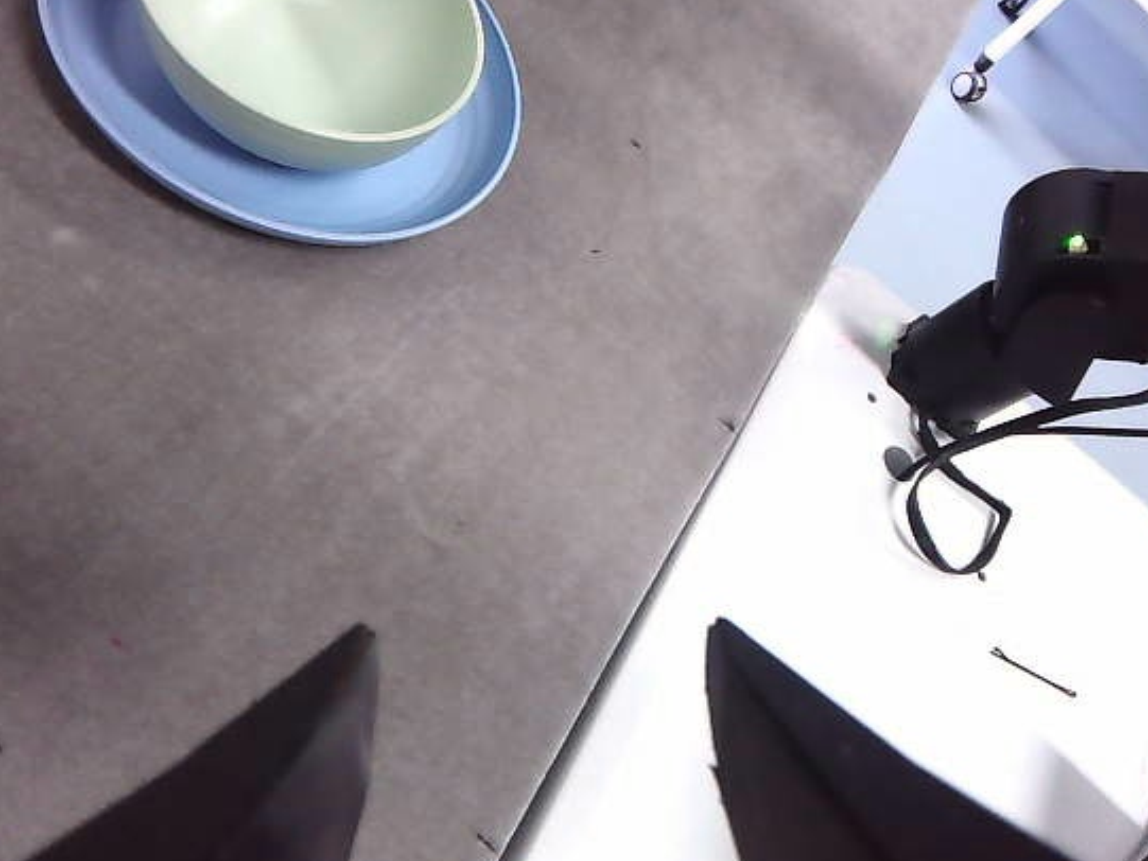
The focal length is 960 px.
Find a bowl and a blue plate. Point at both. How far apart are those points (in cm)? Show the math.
Bowl: pixel (312, 30), depth ~ 43.9 cm
Blue plate: pixel (431, 185), depth ~ 43.0 cm
Offset in the image plane ~ 9.0 cm
Depth offset = 43.9 - 43.0 = 0.9 cm
Distance = sqrt(offset in the image plane**2 + depth offset**2) = sqrt(9.0**2 + 0.9**2) = 9.0 cm
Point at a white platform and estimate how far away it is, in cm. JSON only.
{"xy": [794, 554], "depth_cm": 44.8}
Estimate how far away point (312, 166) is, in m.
0.39
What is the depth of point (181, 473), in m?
0.34
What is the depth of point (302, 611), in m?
0.34
